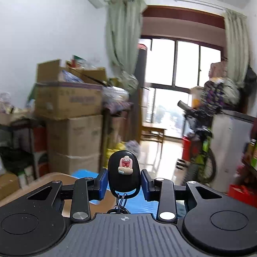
Query: I want to know how far the black oval key fob at pixel (x=123, y=172) is from the camera. Give it in centimetres.
Result: 13 cm
Query: Any idea how far the surface at (x=80, y=135) is from the black oval key fob at pixel (x=123, y=172), in centimetres?
Result: 94 cm
Query: In terms of distance from the camera, does the surface at (x=232, y=89) exceed the surface at (x=61, y=97)?
Result: Yes
Query: Between the surface at (x=187, y=149) and the surface at (x=232, y=89), how far is it, in centimetres?
Result: 106 cm
